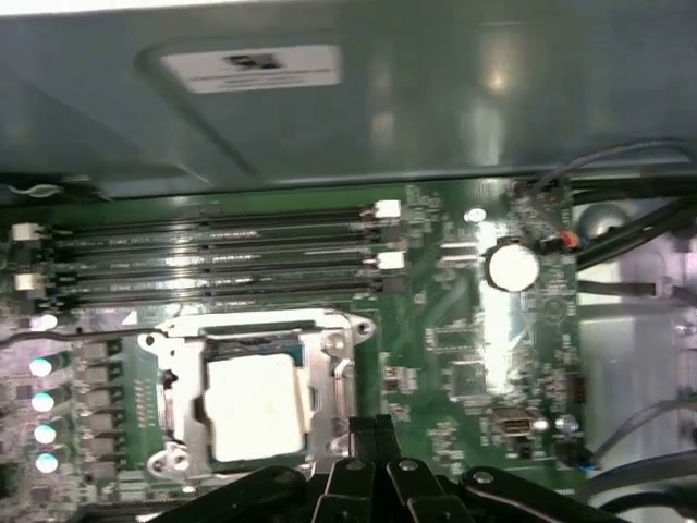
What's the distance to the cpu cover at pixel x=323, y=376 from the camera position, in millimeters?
Approximately 184 mm.

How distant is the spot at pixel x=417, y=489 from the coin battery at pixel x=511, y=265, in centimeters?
About 11.5 cm, straight-line.

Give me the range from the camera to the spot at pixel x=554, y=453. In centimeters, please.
Close to 19.0 cm.

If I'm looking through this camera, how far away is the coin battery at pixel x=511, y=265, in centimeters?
Estimated at 18.4 cm.

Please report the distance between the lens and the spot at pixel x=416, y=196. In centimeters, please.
19.0 cm or so.

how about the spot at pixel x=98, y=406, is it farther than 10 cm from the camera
yes

